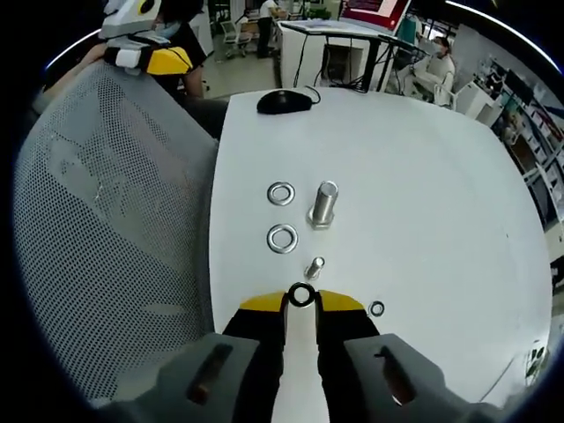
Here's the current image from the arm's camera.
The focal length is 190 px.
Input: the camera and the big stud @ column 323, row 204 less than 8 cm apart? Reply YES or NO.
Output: NO
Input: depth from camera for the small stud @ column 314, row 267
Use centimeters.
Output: 14.8 cm
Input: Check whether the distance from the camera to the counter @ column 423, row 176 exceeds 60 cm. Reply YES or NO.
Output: NO
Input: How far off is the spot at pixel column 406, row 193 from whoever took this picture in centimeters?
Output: 25.0 cm
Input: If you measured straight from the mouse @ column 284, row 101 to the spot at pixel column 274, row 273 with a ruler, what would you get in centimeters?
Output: 30.5 cm
